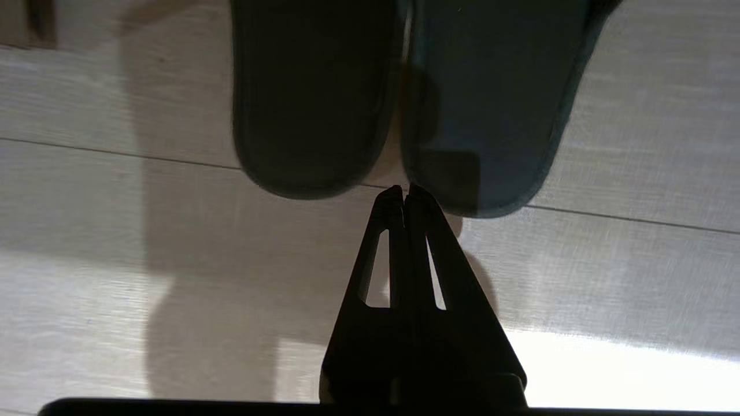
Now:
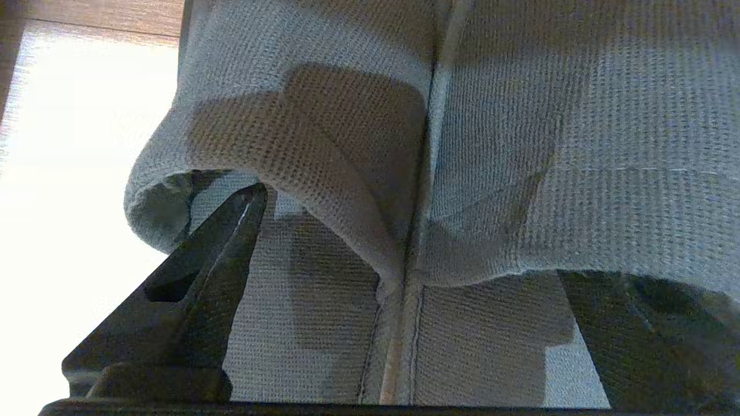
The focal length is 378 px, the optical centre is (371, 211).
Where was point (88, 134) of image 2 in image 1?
out of view
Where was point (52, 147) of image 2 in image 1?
out of view
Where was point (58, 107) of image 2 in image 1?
out of view
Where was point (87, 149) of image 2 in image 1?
out of view
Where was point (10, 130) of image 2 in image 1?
out of view
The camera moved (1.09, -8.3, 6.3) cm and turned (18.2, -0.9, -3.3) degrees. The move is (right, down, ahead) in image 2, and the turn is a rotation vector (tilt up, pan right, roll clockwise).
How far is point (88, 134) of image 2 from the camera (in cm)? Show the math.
In image 1: out of view, so can't triangulate
Depth ≈ 16.1 cm
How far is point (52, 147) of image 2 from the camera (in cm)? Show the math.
In image 1: out of view, so can't triangulate
Depth ≈ 16.1 cm
